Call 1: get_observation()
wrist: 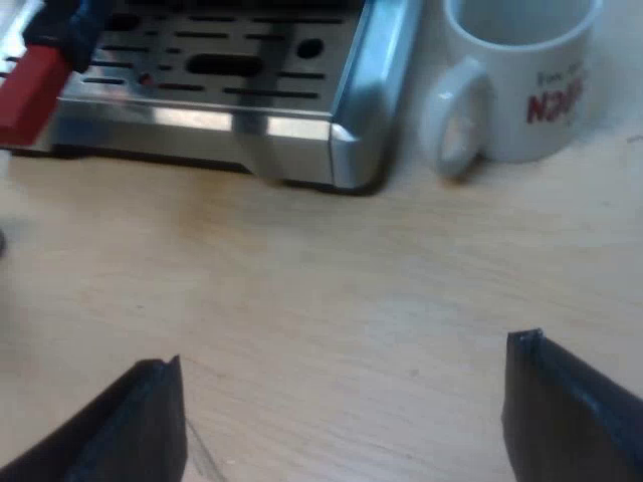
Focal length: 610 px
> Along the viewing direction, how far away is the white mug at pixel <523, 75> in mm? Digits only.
328
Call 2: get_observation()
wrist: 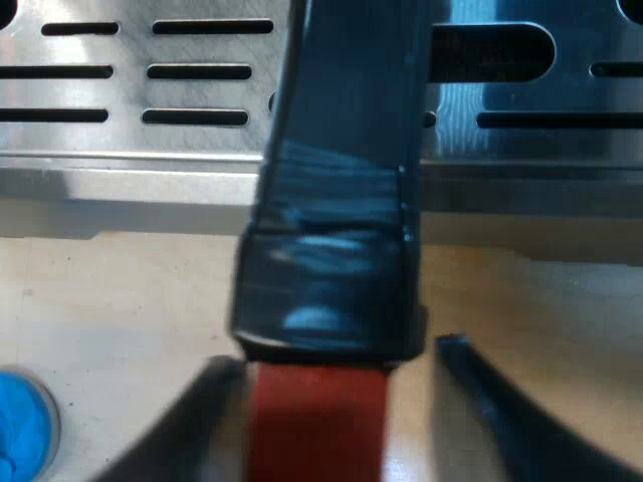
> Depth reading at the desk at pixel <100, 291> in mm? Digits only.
262
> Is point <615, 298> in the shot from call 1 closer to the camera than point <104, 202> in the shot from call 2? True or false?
False.
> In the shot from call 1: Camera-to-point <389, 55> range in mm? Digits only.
394
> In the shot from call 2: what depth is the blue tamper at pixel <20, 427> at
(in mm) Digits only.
241
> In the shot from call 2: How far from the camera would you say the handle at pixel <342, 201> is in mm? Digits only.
94
